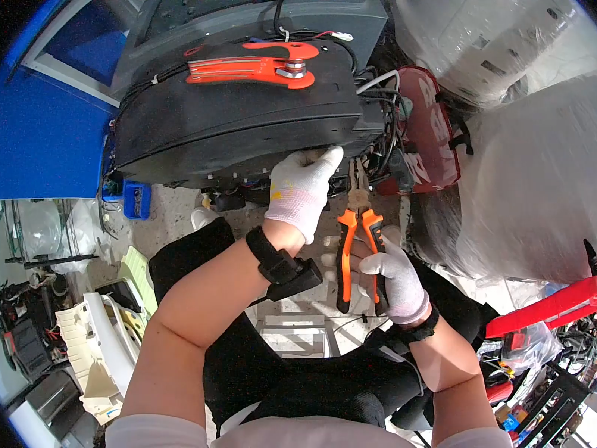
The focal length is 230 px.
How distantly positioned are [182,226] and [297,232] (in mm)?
699

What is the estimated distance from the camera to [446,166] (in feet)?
1.578

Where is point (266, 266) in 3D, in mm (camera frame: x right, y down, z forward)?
(-34, 43, 235)

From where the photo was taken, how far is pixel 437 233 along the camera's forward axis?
23.79 inches

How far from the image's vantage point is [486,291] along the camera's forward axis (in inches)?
31.74

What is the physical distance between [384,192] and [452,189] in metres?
0.306

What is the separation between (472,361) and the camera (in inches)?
9.38

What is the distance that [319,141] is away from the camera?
0.261 meters

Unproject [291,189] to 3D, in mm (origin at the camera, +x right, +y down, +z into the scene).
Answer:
(-8, -35, 236)

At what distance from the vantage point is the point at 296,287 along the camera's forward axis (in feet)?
0.898

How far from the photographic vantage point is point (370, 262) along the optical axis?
25.1 cm

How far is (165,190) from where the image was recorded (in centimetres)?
77.9

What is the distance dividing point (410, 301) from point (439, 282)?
27.3 cm

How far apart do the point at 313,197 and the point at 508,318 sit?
0.456 metres

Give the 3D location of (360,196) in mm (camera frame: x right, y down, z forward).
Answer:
(77, -34, 277)

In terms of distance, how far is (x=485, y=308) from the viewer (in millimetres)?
382
